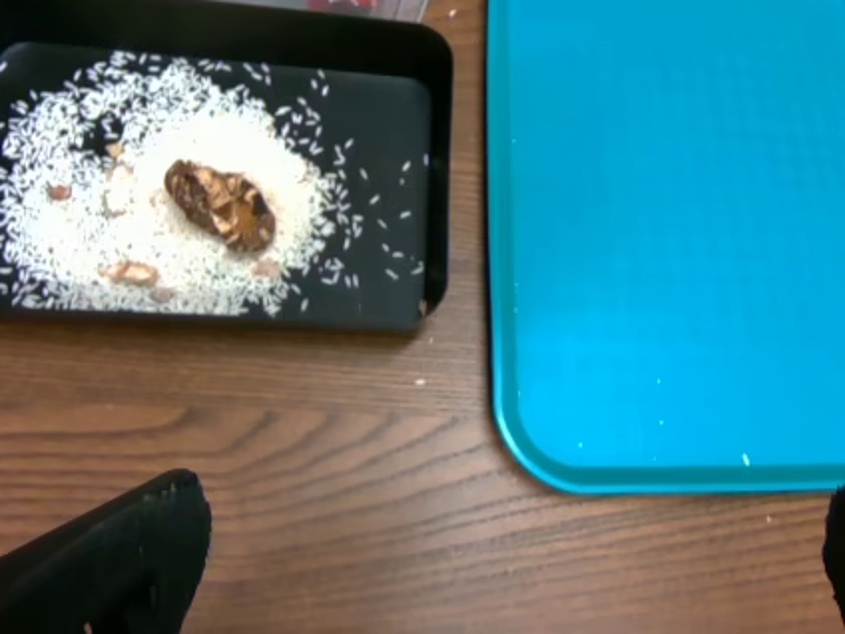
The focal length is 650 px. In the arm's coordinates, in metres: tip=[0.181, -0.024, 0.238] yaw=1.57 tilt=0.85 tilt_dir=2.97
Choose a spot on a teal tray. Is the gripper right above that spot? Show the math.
Teal tray: at (732, 343)
Where the gripper would land: (421, 524)
Offset right in the image ≈ 0.179 m
Offset up in the image ≈ 0.102 m
Image right, in the arm's axes = (cos(yaw), sin(yaw)) = (cos(1.57), sin(1.57)) = (0.001, 1.000)
Image up, in the arm's axes = (-sin(yaw), cos(yaw)) = (-1.000, 0.001)
Move = offset right * image right + offset up * image up = 0.179 * (0.001, 1.000) + 0.102 * (-1.000, 0.001) = (-0.102, 0.179) m
Goal = tip + move = (0.181, -0.024) + (-0.102, 0.179) = (0.079, 0.155) m
Distance to move = sqrt((-0.102)^2 + 0.179^2) = 0.206 m
Lined up (within 0.02 m)? 0.206 >= 0.02, so no
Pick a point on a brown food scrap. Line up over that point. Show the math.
Brown food scrap: at (220, 198)
Where the gripper would land: (421, 524)
Offset right in the image ≈ -0.114 m
Offset up in the image ≈ 0.156 m
Image right, in the arm's axes = (cos(yaw), sin(yaw)) = (cos(1.57), sin(1.57)) = (0.001, 1.000)
Image up, in the arm's axes = (-sin(yaw), cos(yaw)) = (-1.000, 0.001)
Move = offset right * image right + offset up * image up = -0.114 * (0.001, 1.000) + 0.156 * (-1.000, 0.001) = (-0.156, -0.114) m
Goal = tip + move = (0.181, -0.024) + (-0.156, -0.114) = (0.025, -0.138) m
Distance to move = sqrt((-0.156)^2 + (-0.114)^2) = 0.193 m
Lined up before moving (within 0.02 m)? 0.193 >= 0.02, so no
